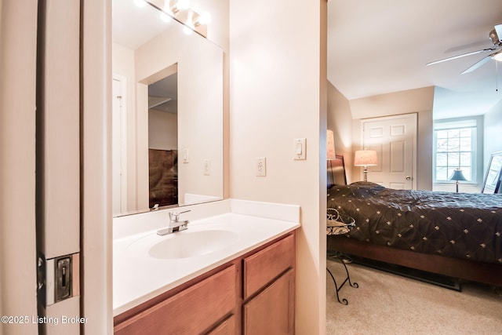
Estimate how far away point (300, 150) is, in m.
1.24
